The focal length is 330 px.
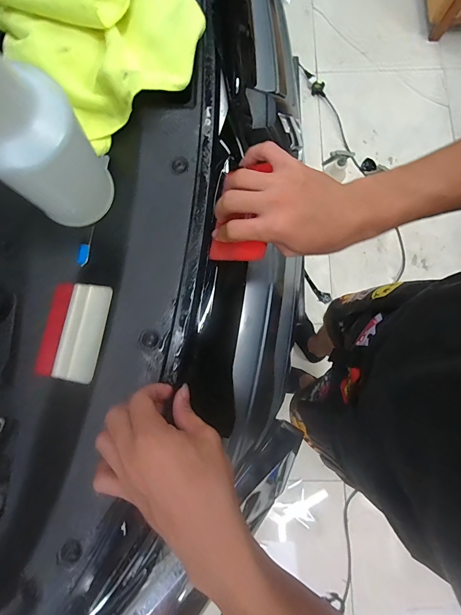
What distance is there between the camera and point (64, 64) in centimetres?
36.4

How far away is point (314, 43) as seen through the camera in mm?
1547

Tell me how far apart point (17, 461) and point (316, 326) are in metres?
1.195

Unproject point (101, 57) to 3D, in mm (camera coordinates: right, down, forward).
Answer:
(-158, -305, 379)

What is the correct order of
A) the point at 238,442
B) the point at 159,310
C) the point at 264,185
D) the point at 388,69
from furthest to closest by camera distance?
the point at 388,69 → the point at 238,442 → the point at 159,310 → the point at 264,185

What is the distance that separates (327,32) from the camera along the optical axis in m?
1.588

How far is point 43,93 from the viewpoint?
0.231 m

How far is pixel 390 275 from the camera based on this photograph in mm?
1344

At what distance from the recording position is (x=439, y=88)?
150.9cm

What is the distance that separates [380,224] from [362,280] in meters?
1.131

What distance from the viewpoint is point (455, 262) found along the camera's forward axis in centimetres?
136.8

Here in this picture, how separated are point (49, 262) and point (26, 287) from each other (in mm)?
38

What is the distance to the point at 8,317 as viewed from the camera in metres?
0.366

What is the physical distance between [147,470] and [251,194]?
9.84 inches

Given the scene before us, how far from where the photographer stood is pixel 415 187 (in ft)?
0.939

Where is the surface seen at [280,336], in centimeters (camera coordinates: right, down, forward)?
(7.3, 4.0, 49.0)

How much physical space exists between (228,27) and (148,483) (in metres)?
0.527

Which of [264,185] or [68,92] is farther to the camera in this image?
[68,92]

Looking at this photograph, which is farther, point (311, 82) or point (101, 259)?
point (311, 82)

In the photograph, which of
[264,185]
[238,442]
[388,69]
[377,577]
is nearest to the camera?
[264,185]

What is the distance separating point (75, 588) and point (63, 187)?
14.52 inches

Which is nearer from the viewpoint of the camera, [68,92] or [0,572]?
[0,572]

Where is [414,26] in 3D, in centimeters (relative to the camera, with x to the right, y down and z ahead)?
(92.0, -140.9, 158.6)
